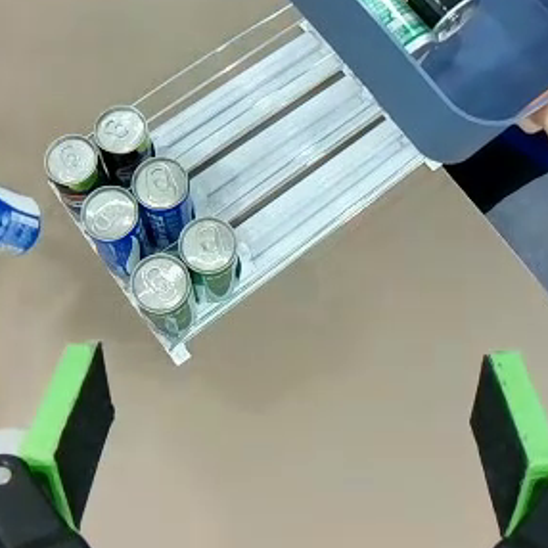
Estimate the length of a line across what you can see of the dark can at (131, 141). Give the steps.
Actual size ≈ 4.5 cm
Endpoints: (104, 154), (148, 134)
Size in the image = sqrt((148 - 104)^2 + (154 - 134)^2) = 48 px
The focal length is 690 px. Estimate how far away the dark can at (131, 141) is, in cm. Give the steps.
Distance from the camera = focal length * actual size / size in the image = 690 * 4.5 / 48 = 64.7 cm
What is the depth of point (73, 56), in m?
0.815
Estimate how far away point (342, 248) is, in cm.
74.5
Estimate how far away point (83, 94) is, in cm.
79.5
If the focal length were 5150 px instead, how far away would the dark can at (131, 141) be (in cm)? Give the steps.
Distance from the camera = focal length * actual size / size in the image = 5150 * 4.5 / 48 = 482.8 cm
